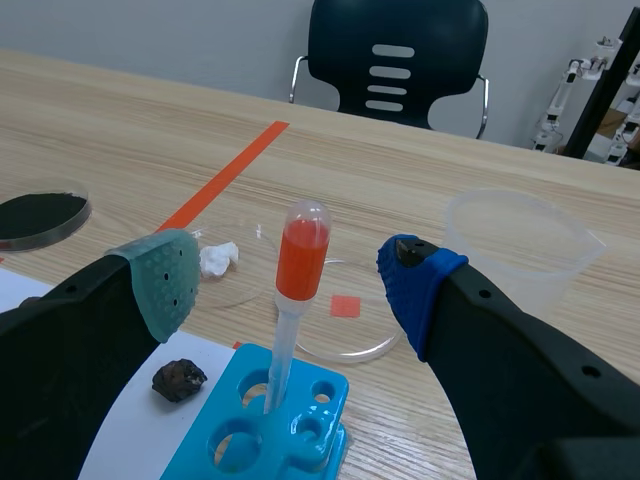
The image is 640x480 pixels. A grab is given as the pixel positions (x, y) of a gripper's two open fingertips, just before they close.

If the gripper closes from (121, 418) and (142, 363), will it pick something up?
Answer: No

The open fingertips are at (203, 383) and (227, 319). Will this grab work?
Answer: No

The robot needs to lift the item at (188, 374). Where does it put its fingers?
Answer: [[148, 439], [208, 342]]

